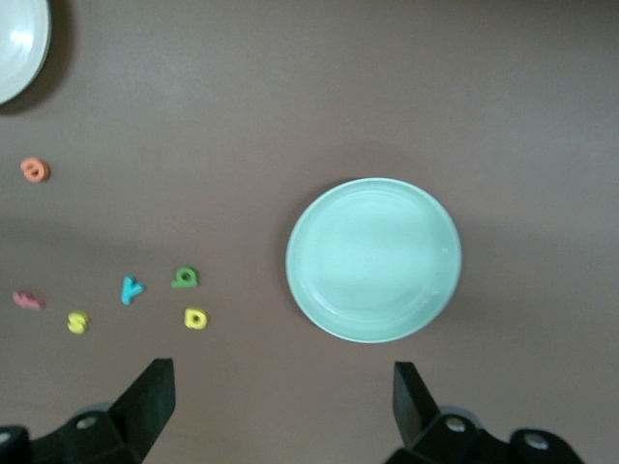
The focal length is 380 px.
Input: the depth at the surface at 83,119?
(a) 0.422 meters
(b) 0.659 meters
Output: (a) 0.422 meters
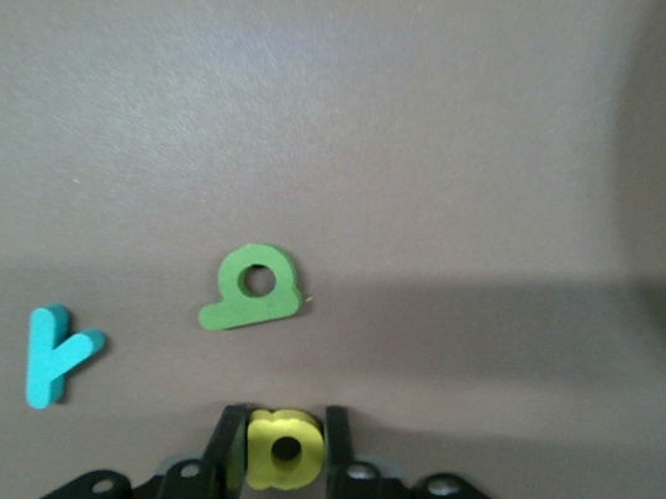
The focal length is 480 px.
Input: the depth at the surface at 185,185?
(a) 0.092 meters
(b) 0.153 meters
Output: (b) 0.153 meters
